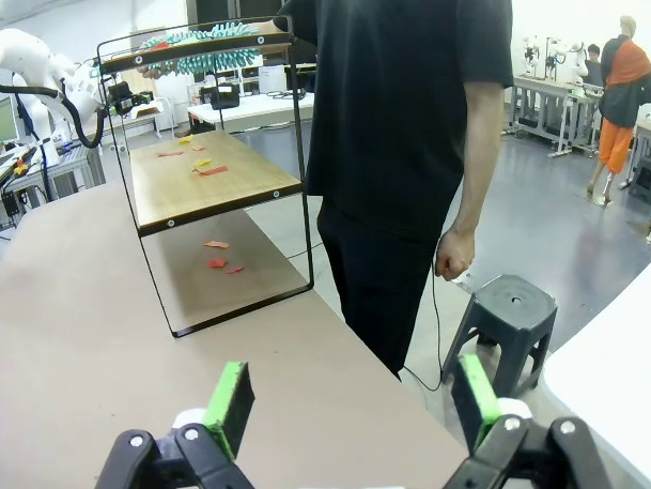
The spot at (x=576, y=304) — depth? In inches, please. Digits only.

65.0

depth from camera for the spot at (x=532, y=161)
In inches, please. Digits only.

137.3

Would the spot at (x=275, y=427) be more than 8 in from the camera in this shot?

yes

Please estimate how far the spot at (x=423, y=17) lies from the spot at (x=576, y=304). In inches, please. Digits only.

69.3

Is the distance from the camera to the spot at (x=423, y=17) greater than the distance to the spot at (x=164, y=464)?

yes

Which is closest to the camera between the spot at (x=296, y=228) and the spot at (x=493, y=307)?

spot at (x=493, y=307)

